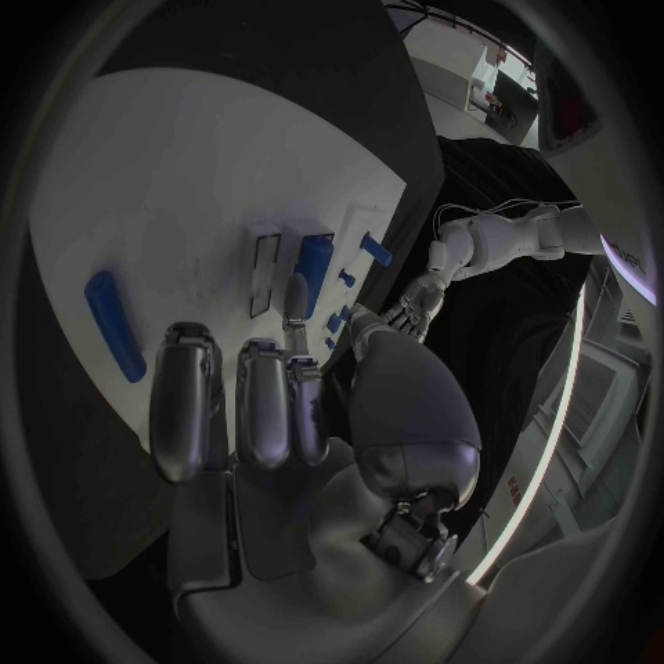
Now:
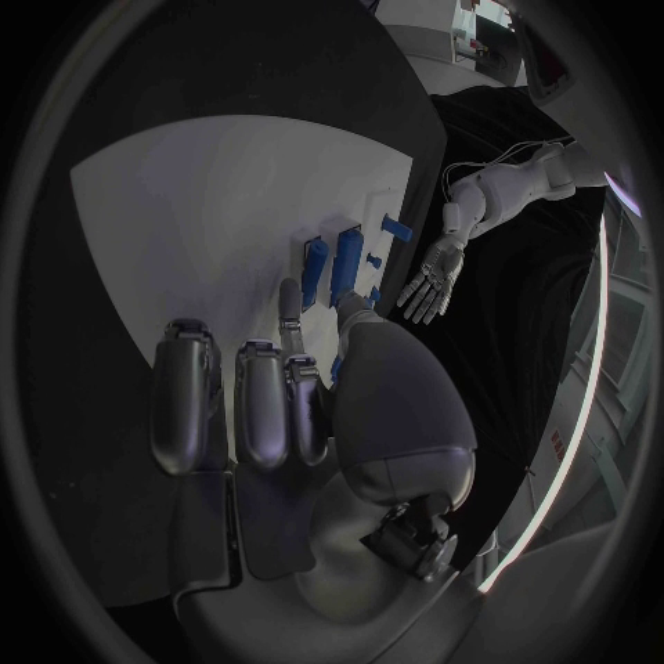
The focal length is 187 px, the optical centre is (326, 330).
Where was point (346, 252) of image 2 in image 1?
[311, 260]
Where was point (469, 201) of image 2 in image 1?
[457, 244]
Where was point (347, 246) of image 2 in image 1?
[313, 255]
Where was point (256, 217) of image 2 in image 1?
[203, 194]
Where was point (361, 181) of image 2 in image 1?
[344, 188]
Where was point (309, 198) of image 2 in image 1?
[274, 188]
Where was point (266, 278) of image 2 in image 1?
[209, 269]
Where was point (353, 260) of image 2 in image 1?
[318, 271]
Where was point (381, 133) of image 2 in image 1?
[375, 144]
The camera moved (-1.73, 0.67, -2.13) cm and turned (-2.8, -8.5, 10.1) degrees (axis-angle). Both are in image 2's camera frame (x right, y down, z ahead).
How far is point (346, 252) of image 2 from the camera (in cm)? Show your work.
Same point in image 1: (311, 260)
Lens distortion: too large to triangulate
Depth by eye ≈ 15.3 cm
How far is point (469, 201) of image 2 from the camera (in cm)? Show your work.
Same point in image 1: (457, 244)
Lens distortion: too large to triangulate
Depth by eye ≈ 31.5 cm
